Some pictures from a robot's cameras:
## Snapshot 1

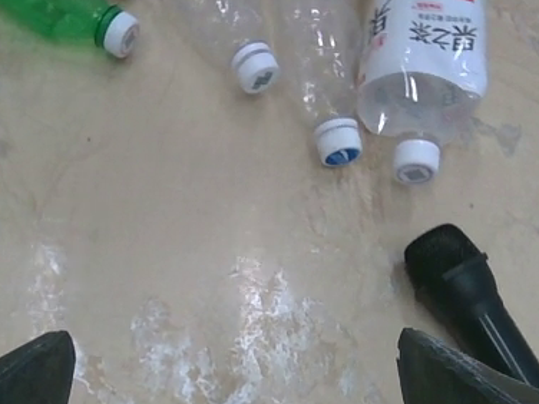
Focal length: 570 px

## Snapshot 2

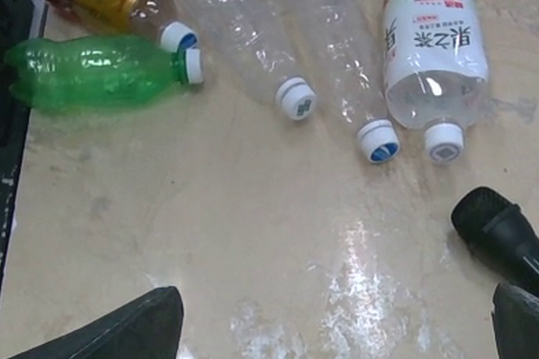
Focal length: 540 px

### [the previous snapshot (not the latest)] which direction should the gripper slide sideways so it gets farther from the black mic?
left

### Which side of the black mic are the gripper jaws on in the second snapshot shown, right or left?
left

